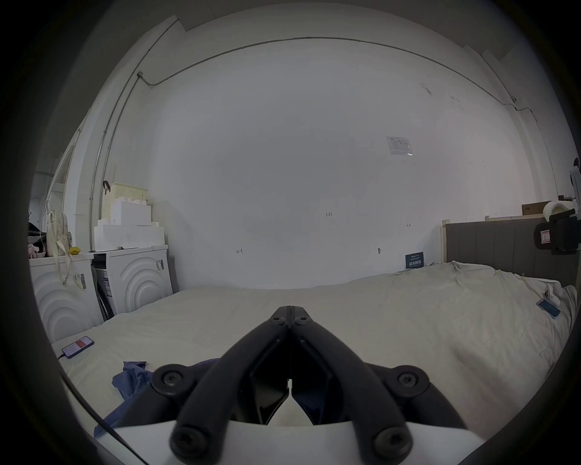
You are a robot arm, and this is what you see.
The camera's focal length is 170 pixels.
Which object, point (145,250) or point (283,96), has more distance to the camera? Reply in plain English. The farther one is point (283,96).
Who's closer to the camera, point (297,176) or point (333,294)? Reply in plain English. Point (333,294) sits closer.
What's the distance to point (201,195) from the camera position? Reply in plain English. Approximately 121.6 cm.
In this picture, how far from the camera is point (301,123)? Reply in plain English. 115.0 cm from the camera.
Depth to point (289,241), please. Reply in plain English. It's 115.7 cm away.
